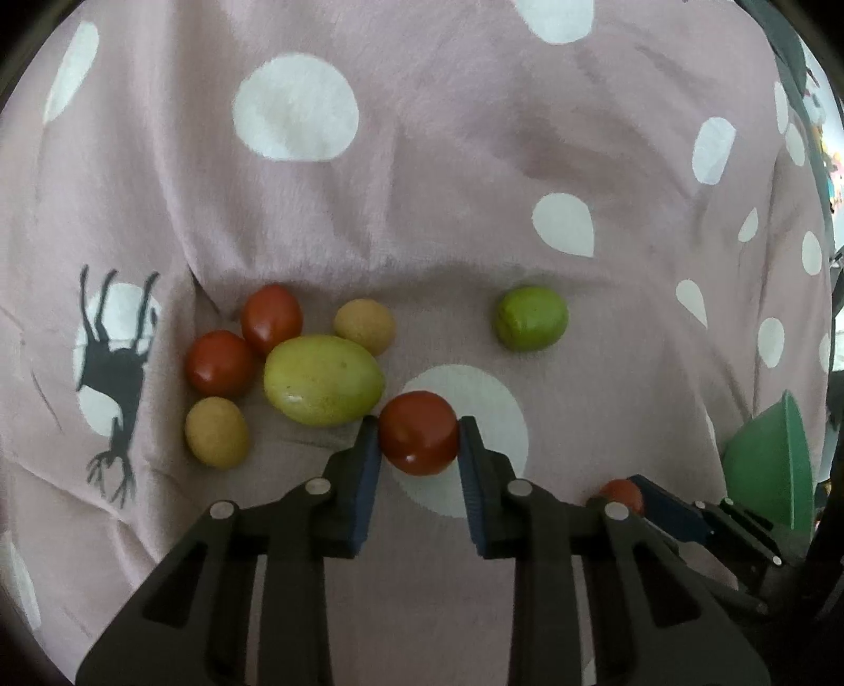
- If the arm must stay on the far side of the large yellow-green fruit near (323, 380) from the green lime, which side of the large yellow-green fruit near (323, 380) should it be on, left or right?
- Left
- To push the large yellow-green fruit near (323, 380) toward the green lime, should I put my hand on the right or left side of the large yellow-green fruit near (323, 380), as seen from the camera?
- Left
